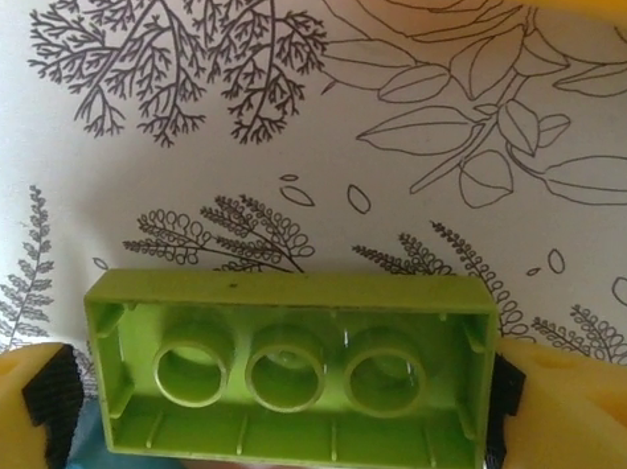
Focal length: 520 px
To bring the blue lego at (105, 464) to the lime green lego at (289, 365), is the motion to the right or to the left in the image? Right
with the lime green lego at (289, 365) as reference, is the blue lego at (105, 464) up or down in the image Down
